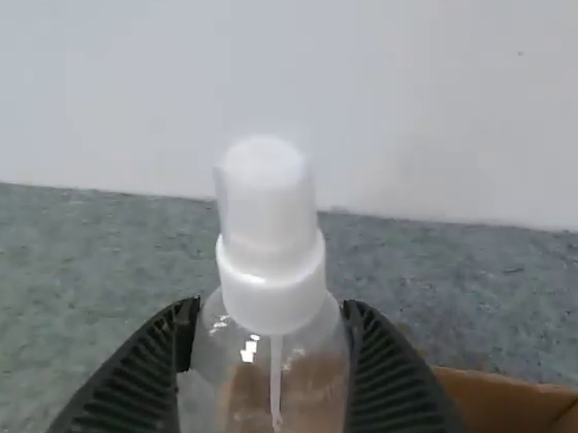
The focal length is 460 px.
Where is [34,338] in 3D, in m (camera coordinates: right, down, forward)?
(-0.179, 0.086, 0.330)

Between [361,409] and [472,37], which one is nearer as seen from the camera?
[361,409]

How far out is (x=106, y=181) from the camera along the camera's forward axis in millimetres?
454

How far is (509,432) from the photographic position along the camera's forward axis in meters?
0.279

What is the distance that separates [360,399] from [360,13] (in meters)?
0.284

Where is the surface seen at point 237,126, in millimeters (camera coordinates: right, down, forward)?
(-44, -78, 401)

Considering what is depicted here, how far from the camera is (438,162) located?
40.9 cm

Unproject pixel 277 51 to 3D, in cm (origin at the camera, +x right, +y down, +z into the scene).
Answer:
(-0.9, -12.1, 34.2)

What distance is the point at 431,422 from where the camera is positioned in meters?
0.083

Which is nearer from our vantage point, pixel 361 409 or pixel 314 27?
pixel 361 409

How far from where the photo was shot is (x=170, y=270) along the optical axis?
38.0cm

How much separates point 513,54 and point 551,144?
97 millimetres

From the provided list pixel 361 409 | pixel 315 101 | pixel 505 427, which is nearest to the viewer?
pixel 361 409

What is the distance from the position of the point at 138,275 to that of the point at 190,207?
0.086 meters

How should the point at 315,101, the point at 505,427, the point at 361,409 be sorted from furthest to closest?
the point at 315,101 → the point at 505,427 → the point at 361,409

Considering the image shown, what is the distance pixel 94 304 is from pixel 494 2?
0.350 metres

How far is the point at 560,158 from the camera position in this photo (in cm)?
38.9

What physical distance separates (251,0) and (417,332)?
0.867 ft

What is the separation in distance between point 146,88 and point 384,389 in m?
0.344

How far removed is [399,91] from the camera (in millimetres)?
360

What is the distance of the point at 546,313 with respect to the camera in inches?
14.04

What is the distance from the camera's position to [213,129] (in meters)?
0.404
